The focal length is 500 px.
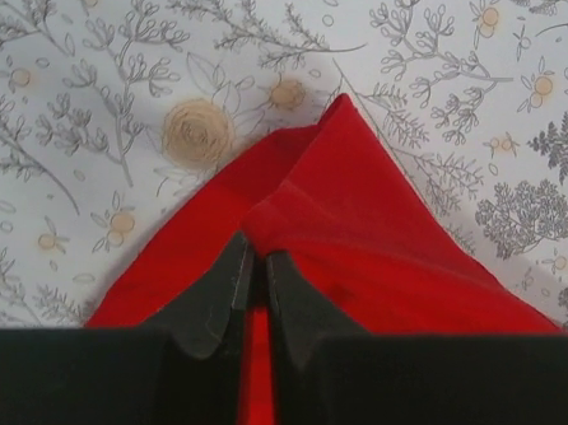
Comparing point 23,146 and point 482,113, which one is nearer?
point 23,146

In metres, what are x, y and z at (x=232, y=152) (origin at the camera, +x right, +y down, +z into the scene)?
(-0.030, -0.035, 0.283)

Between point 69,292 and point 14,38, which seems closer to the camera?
point 14,38

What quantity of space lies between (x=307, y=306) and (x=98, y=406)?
0.205ft

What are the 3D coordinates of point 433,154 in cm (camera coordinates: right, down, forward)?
(9.2, -3.6, 31.1)

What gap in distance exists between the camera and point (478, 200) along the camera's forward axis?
1.067ft

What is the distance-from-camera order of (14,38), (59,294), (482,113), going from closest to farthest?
(14,38)
(59,294)
(482,113)

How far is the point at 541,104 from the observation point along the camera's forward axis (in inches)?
12.59

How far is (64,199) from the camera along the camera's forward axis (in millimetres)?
269

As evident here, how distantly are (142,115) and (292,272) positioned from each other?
0.189 meters

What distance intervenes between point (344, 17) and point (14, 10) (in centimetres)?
17.6

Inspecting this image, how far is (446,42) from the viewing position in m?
0.296

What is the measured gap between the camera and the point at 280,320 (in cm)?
8.4

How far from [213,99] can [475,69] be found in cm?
16.1

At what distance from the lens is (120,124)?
266mm

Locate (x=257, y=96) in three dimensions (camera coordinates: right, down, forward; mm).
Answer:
(-15, -66, 279)

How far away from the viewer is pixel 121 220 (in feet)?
0.914

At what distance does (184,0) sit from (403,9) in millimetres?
126

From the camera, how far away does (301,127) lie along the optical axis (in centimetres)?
28.8

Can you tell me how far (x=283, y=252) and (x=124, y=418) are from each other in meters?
0.094

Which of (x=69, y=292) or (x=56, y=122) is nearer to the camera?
(x=56, y=122)

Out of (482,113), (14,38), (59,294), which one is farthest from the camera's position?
(482,113)

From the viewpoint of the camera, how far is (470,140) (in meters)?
0.315
